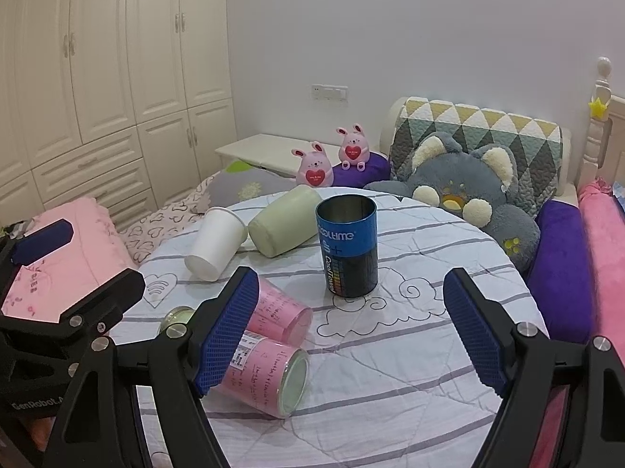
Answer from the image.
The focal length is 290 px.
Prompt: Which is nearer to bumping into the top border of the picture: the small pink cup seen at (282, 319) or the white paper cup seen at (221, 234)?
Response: The white paper cup.

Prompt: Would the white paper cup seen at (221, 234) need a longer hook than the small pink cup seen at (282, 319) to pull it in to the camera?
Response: Yes.

